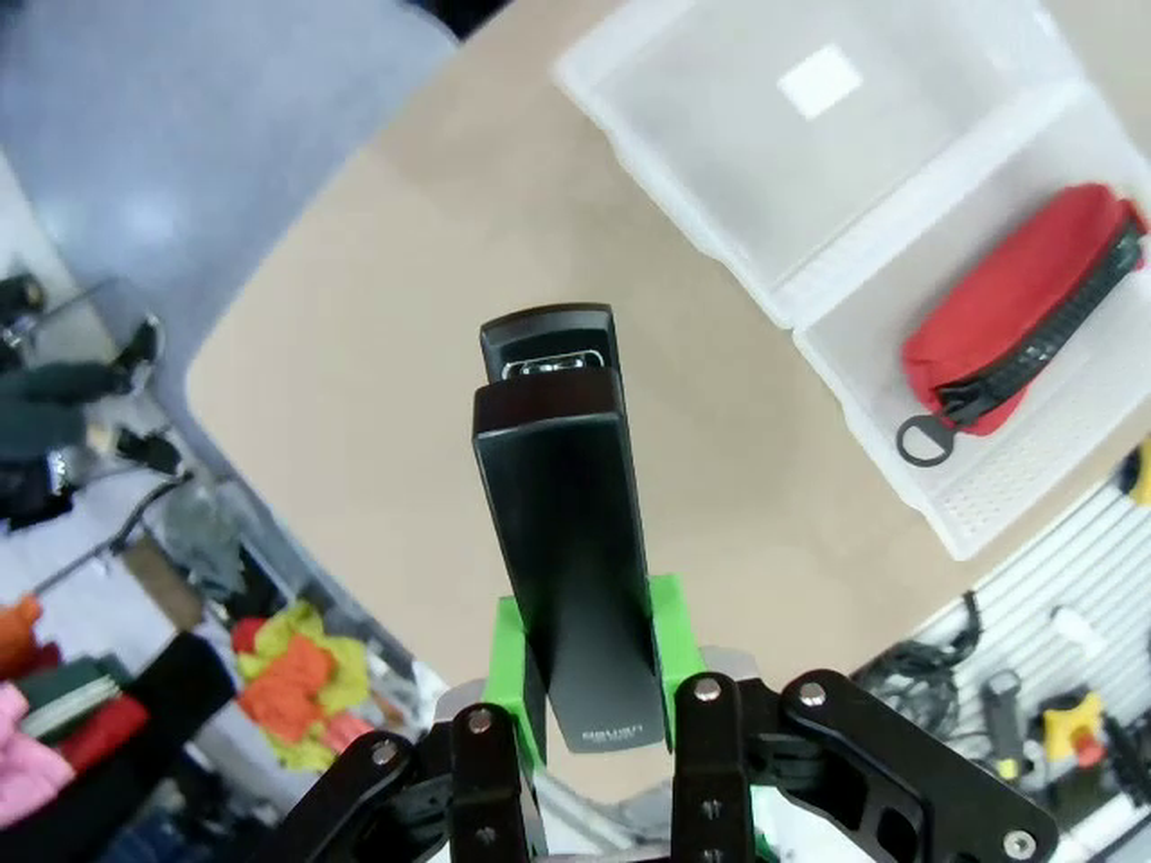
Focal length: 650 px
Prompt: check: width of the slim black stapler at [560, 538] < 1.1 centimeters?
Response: No.

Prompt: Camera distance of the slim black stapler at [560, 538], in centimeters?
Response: 12 centimeters.

